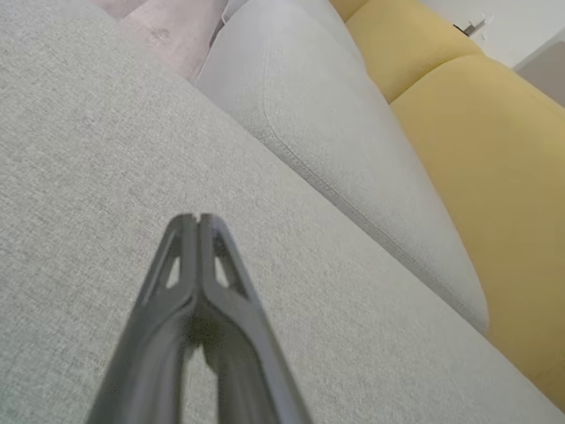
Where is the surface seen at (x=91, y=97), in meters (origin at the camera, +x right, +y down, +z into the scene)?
(-0.110, -0.067, 0.248)

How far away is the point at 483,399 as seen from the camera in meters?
0.39

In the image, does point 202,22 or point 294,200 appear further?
point 202,22

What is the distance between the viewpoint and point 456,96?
1424mm

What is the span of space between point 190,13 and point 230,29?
2.120 feet

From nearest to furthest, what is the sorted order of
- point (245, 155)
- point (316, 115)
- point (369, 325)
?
1. point (369, 325)
2. point (245, 155)
3. point (316, 115)

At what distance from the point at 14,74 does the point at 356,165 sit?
53.9cm

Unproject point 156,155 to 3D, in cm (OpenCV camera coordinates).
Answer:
(-7.3, -3.3, 25.9)

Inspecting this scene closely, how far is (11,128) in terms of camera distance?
18.6 centimetres

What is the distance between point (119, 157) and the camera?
231mm

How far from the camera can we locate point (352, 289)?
34.3 cm

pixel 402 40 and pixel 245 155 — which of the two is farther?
pixel 402 40

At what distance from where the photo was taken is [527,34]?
6.207 feet

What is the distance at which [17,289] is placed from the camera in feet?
0.48

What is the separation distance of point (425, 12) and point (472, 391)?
1932 mm

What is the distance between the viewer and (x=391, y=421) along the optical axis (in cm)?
27.1

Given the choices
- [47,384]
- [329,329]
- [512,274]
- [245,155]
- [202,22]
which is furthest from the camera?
[202,22]

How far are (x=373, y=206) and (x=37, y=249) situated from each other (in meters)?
0.56

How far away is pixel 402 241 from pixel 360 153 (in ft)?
0.47

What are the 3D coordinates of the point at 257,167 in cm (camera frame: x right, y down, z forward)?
(-2.1, -3.6, 36.6)

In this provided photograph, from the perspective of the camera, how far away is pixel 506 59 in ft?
6.21

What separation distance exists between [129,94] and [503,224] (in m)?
0.89

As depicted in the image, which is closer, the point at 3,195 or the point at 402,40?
the point at 3,195
